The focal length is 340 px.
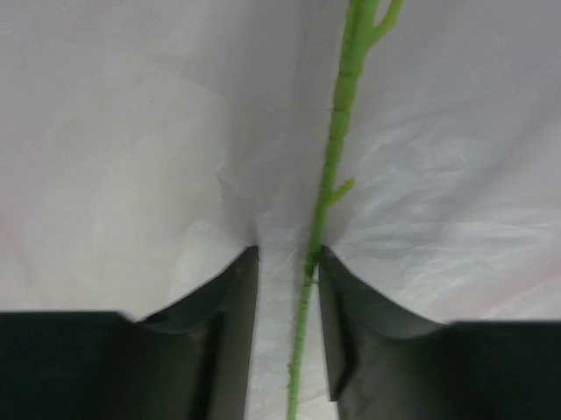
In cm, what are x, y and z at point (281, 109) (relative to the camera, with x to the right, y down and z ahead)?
(-0.1, -3.6, 12.0)

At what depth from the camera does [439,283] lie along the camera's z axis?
152 millimetres

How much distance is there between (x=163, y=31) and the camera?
0.11 metres

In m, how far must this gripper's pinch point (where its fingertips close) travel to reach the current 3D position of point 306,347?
0.06

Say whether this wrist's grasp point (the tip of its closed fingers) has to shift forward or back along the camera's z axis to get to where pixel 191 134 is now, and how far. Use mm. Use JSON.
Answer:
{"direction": "back", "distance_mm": 21}

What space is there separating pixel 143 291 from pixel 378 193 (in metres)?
0.12

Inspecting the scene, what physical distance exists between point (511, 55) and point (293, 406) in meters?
0.21

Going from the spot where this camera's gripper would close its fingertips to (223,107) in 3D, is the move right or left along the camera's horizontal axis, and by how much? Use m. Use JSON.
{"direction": "left", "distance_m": 0.023}

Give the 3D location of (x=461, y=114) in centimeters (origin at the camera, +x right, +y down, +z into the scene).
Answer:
(6.0, -3.3, 11.5)

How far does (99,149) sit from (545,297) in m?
0.20

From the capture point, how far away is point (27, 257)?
167 millimetres

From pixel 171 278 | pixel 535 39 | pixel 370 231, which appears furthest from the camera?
pixel 171 278

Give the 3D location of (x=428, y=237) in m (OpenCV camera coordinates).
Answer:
(0.059, 0.011, 0.141)

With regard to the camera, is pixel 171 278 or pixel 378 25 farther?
pixel 171 278

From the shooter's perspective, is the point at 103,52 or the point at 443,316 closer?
the point at 103,52

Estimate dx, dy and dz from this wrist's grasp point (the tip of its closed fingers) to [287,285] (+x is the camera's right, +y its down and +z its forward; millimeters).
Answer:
(0, 16, 12)

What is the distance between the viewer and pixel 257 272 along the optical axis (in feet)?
0.37

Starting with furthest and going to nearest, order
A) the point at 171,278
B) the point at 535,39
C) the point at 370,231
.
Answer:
the point at 171,278 → the point at 370,231 → the point at 535,39

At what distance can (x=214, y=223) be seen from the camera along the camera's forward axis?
0.15 meters

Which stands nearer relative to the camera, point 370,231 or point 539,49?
point 539,49

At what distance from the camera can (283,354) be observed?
18.6 centimetres

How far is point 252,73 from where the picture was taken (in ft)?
0.38

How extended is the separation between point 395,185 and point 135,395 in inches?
4.52

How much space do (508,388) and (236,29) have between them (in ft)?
0.38

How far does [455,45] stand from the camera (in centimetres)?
10.5

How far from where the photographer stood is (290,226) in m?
0.14

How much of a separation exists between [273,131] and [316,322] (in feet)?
0.32
